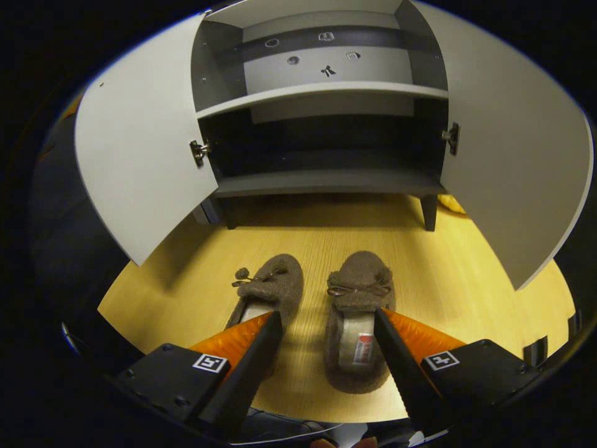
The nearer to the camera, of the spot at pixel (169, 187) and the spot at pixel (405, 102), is the spot at pixel (169, 187).
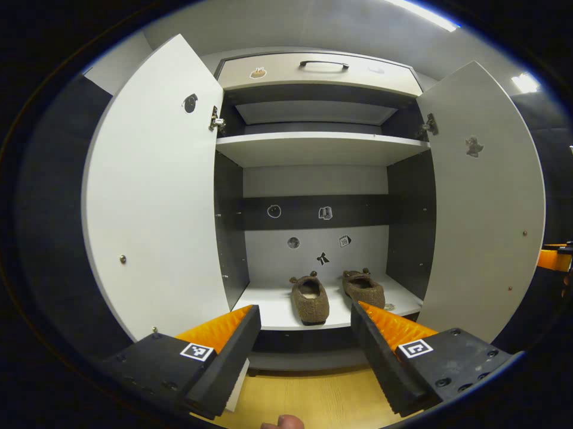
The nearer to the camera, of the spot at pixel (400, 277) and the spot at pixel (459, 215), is the spot at pixel (459, 215).
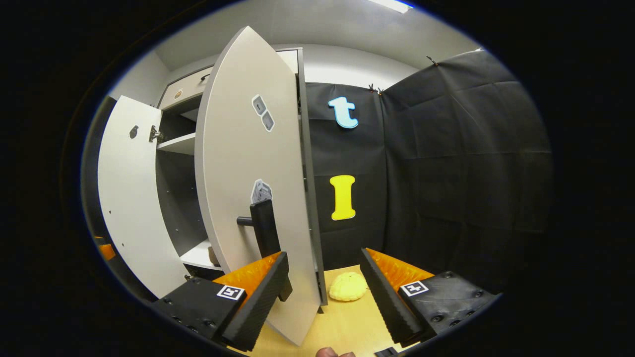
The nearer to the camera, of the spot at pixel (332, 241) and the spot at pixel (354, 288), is the spot at pixel (354, 288).
